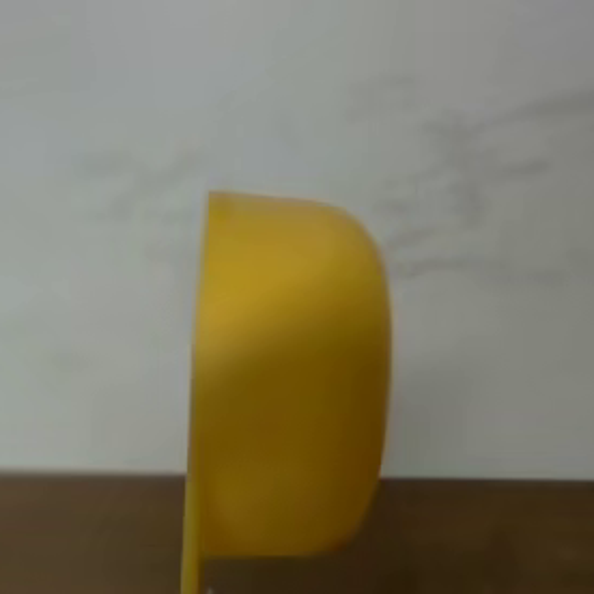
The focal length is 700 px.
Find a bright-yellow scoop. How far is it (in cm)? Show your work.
Location: (291, 319)
Edges: (192, 411), (383, 420)
Size in the image = √((383 - 192)² + (420 - 411)²) = 191 px
Real size ≈ 2.9 cm
Distance = focal length · real size / size in the image = 700 · 2.9 / 191 = 10.6 cm
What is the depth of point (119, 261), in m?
0.358
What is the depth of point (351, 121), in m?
0.272
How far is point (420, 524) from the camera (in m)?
0.357
